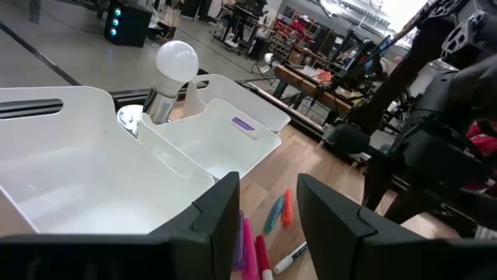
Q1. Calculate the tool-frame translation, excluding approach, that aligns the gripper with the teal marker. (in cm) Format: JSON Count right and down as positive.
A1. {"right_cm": 2.9, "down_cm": 17.0}

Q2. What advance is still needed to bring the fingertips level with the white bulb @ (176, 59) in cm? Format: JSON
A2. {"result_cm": 24.8}

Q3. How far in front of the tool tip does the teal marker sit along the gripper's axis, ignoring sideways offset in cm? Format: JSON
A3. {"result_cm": 22.9}

